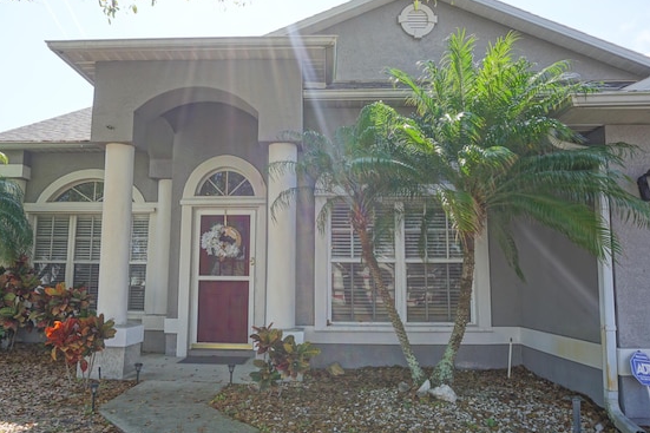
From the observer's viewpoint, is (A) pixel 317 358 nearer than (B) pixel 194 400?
No

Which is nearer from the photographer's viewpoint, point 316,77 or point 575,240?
point 575,240

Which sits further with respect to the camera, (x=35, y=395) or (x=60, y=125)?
(x=60, y=125)

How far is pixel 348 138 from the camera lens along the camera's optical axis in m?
5.85

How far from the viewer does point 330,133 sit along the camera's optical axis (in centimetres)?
736

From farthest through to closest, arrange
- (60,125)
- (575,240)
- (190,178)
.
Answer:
(60,125)
(190,178)
(575,240)

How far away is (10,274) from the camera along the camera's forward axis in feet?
24.6

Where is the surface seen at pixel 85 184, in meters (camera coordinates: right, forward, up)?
(-5.09, 9.50, 0.68)

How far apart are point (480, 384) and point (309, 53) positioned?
5.21 metres

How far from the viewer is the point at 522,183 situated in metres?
5.36

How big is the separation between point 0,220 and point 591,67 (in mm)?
12377

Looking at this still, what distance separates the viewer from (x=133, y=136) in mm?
6582

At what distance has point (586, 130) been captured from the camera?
600 cm

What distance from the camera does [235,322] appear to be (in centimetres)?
800

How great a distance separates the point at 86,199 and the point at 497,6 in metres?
9.68

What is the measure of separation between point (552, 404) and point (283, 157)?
4658mm

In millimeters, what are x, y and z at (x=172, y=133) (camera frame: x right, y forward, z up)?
(-2863, 8465, 1551)

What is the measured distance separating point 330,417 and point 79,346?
327cm

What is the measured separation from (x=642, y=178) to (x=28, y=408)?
300 inches

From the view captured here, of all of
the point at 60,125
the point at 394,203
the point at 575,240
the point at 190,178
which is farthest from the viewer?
the point at 60,125

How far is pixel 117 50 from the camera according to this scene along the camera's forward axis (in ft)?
21.1

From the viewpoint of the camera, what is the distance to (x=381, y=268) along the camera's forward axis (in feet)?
24.0

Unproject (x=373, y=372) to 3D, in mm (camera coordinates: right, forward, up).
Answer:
(712, 6798, -2311)
